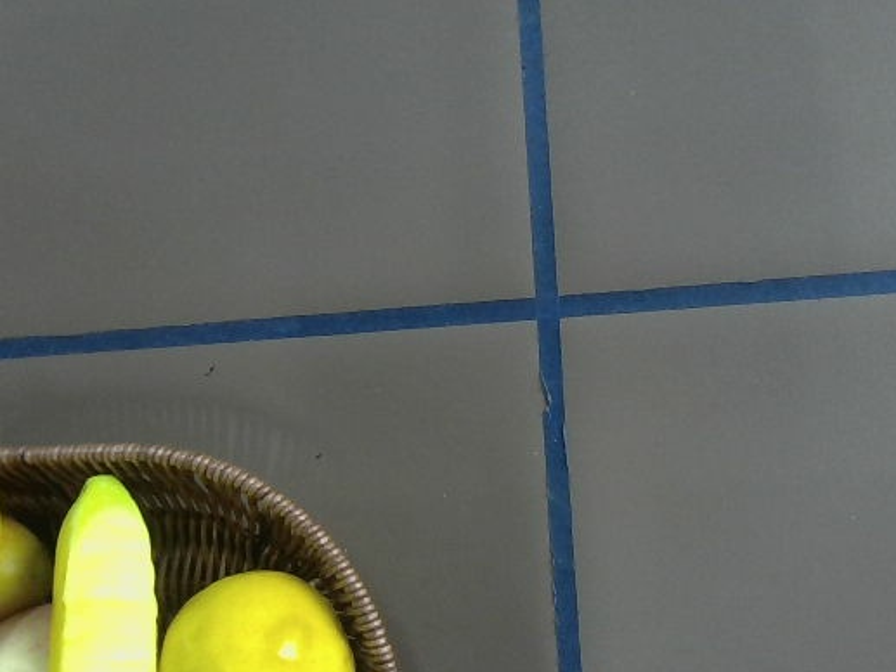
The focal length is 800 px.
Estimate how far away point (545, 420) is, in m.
0.353
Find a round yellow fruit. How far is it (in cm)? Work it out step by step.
Position in the image: (255, 664)
Edge pixels: (160, 665), (354, 665)
Apparent size = 354 - 160 = 194 px
Real size ≈ 7.0 cm
Depth = focal length × real size / apparent size = 800 × 7.0 / 194 = 28.9 cm
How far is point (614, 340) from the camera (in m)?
0.351
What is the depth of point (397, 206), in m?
0.362
